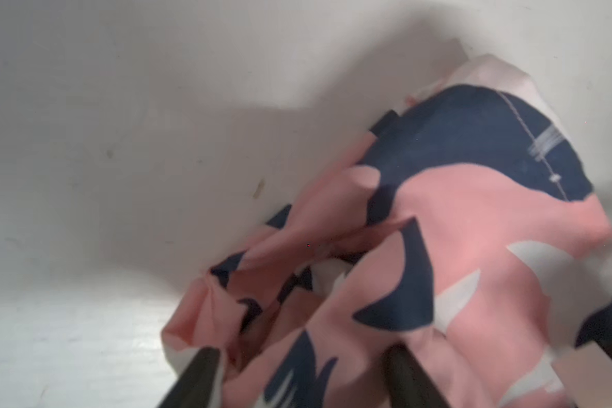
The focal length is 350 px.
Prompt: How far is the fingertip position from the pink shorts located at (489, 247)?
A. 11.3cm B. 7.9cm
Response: B

